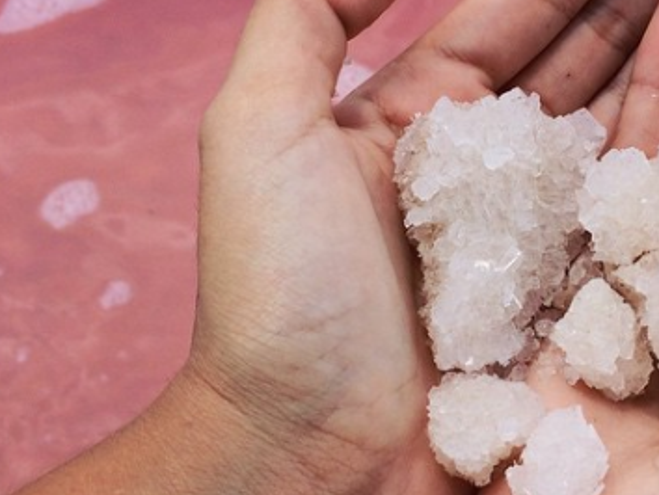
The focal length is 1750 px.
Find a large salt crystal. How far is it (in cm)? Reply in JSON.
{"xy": [492, 220], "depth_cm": 36.7}
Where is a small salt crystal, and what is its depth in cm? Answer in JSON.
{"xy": [559, 475], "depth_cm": 33.8}
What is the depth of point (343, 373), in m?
0.345
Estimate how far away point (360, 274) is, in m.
0.347
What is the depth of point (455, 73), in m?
0.388
